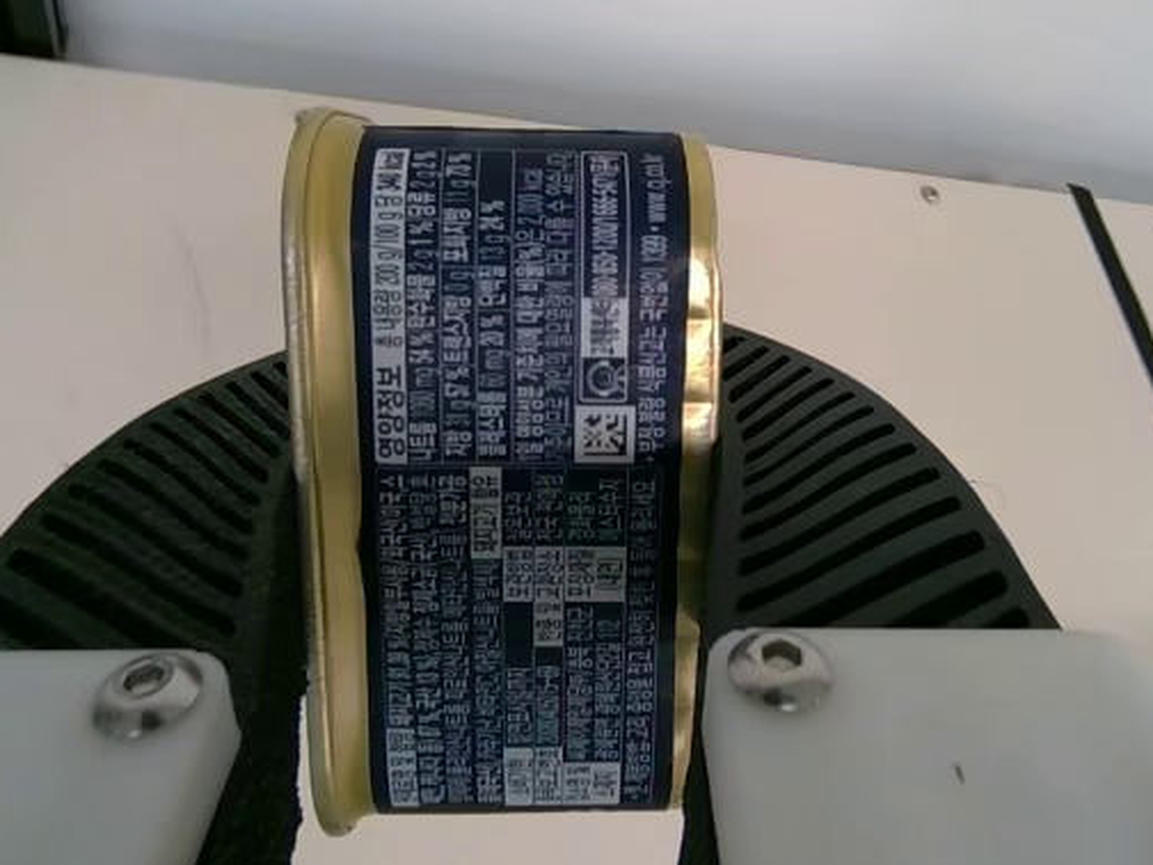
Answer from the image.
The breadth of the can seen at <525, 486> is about 4.6cm.
